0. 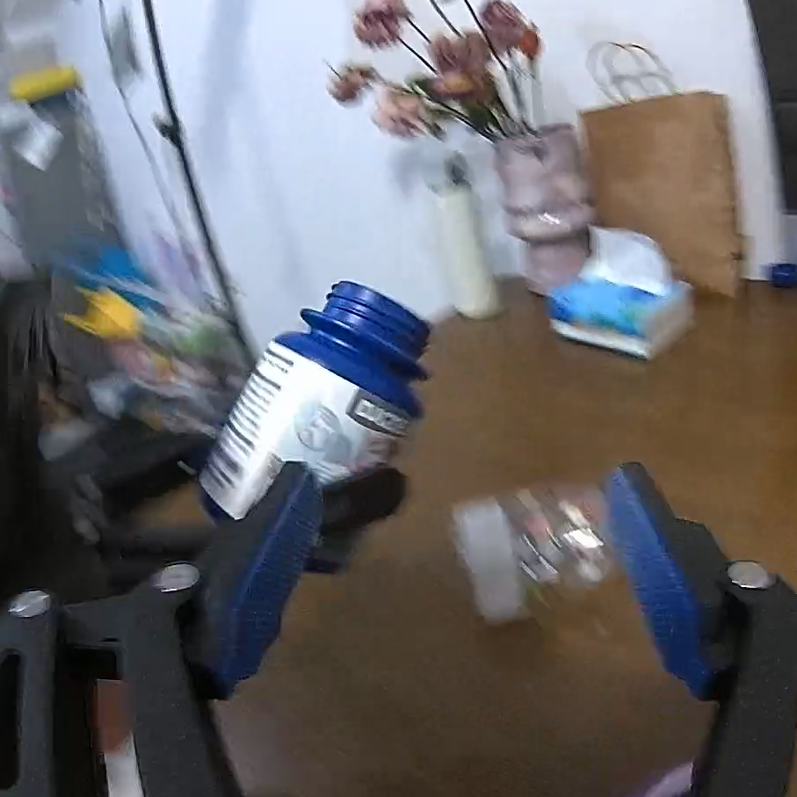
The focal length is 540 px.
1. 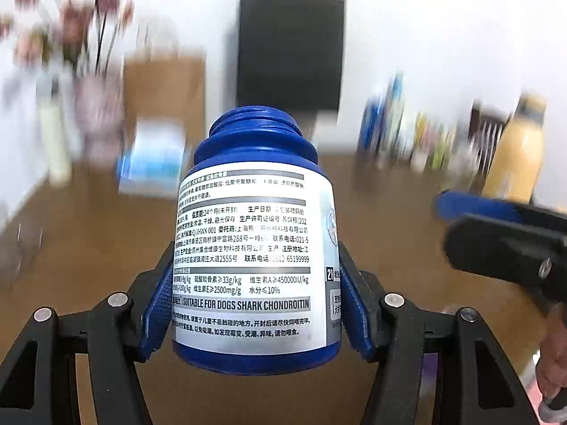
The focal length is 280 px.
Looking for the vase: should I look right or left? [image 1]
Left

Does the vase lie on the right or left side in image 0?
Right

